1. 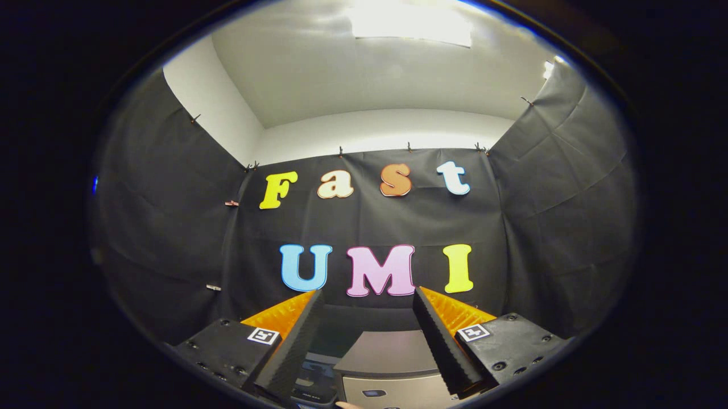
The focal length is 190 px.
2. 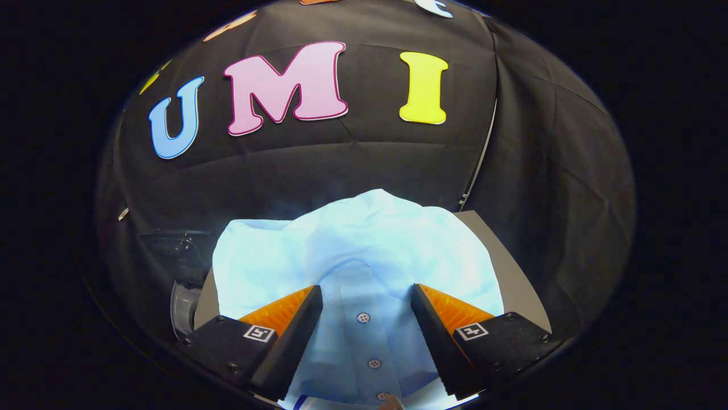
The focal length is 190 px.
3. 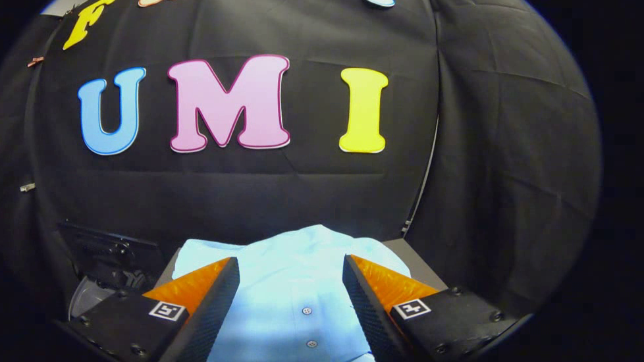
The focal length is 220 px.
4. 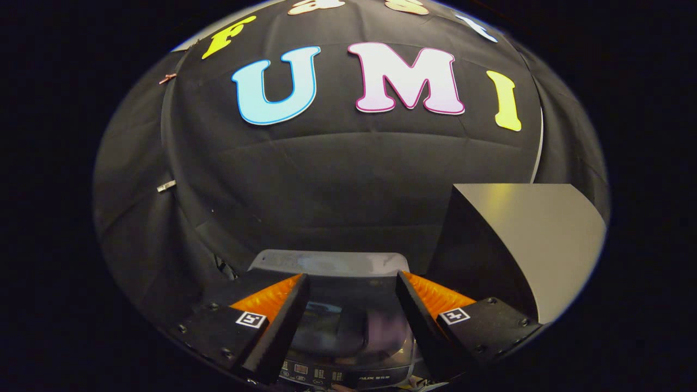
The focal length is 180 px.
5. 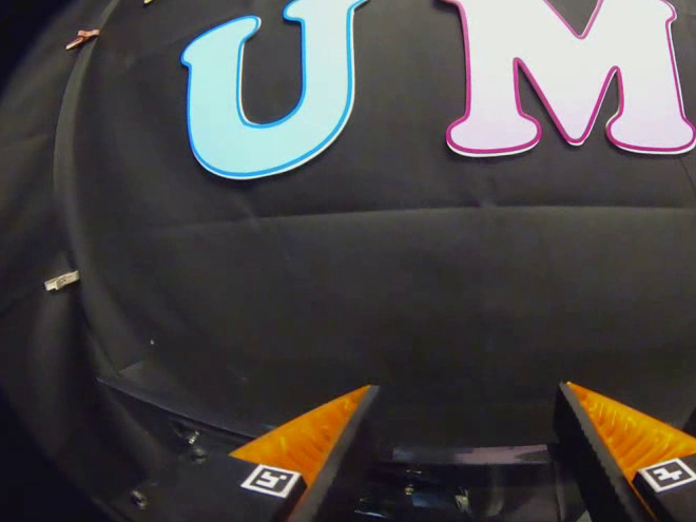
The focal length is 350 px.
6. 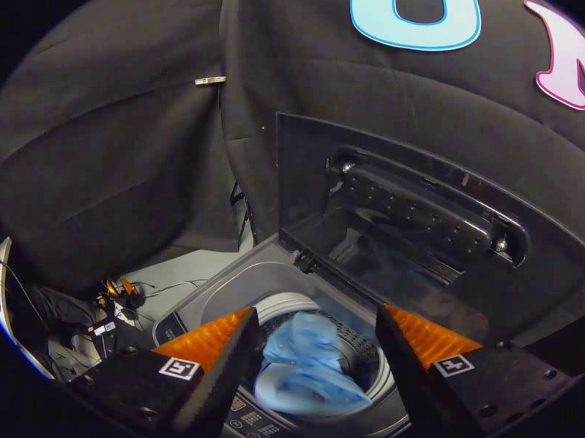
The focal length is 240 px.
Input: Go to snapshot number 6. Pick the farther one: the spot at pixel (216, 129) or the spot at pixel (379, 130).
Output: spot at pixel (216, 129)
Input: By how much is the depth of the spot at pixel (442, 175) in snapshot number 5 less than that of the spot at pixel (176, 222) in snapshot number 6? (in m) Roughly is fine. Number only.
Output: 0.6
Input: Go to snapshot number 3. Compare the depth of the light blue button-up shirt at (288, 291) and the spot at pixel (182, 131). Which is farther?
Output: spot at pixel (182, 131)
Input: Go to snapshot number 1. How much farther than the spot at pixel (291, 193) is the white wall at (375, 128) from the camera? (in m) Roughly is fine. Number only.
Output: 0.9
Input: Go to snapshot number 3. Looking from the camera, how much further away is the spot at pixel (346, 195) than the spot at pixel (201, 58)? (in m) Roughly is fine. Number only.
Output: 0.3
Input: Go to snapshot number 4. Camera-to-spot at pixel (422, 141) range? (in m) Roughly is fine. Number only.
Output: 0.4
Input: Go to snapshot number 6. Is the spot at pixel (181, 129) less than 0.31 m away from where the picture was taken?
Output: No.
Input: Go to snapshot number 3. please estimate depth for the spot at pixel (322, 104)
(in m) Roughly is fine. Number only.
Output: 0.6
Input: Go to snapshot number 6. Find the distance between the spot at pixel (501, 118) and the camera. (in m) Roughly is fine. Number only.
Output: 0.3
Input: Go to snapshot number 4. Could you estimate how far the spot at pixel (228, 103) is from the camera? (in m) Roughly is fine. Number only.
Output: 0.3
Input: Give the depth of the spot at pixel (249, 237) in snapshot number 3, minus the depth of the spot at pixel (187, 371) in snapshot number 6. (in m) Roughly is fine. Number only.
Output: 0.6
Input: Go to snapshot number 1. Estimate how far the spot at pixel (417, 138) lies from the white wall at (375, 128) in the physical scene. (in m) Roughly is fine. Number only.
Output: 0.5
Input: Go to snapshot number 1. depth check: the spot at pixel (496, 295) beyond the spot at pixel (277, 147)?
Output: No.
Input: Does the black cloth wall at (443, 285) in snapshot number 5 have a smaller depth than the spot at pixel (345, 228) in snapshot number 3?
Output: Yes.
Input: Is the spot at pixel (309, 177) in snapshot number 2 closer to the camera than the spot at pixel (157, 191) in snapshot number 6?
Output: Yes.
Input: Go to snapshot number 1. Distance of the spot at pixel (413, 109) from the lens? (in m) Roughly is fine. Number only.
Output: 2.2
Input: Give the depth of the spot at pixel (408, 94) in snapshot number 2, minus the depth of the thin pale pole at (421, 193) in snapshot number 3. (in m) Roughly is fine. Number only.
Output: -0.4
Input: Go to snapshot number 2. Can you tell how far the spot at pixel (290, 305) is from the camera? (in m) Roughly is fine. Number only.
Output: 0.1
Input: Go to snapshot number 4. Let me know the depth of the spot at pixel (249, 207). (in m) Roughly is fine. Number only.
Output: 0.5
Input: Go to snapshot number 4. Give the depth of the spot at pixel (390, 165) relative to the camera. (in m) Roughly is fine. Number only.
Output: 0.4
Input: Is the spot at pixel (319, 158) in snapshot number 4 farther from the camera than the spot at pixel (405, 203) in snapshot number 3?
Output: No.
